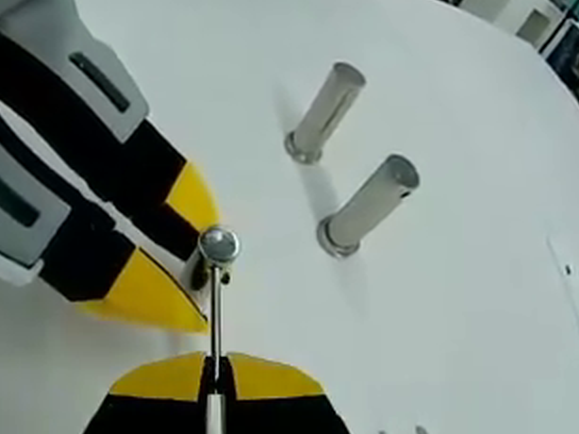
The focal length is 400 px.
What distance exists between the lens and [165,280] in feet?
0.39

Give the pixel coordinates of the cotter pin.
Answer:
[212,329]

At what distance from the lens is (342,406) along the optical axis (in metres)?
0.18

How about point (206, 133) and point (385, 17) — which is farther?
point (385, 17)

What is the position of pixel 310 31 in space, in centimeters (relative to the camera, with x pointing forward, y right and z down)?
(34.2, 2.5, -16.9)

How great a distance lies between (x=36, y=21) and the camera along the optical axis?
3.67 inches

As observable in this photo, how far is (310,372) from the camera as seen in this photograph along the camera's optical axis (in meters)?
0.18

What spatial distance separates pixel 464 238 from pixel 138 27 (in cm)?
28.6

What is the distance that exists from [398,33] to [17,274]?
46.2 cm

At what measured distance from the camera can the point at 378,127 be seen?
0.30 metres

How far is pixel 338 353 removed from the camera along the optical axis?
189 mm

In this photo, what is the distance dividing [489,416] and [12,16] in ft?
1.01

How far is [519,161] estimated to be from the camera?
39.2 centimetres

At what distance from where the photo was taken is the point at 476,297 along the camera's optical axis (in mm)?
252

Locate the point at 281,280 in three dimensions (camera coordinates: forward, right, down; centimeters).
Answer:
(19.7, -0.3, 3.1)

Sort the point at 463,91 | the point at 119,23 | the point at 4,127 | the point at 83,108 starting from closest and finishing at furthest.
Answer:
the point at 4,127
the point at 83,108
the point at 119,23
the point at 463,91

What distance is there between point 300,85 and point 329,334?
0.18m

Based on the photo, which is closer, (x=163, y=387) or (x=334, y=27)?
(x=163, y=387)
